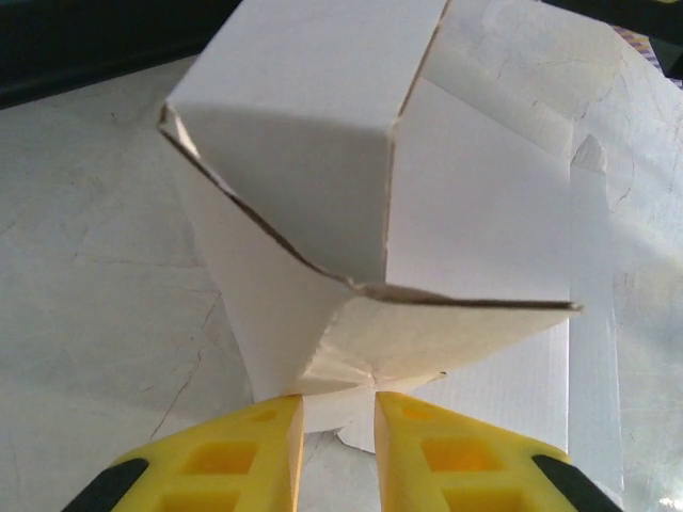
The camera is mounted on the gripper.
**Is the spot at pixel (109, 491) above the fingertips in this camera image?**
No.

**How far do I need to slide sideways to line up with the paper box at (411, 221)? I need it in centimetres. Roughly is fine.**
4 cm to the right.

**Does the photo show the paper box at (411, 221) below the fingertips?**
No.

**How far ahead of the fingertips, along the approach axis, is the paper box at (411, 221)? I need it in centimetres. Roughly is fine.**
Around 14 cm.

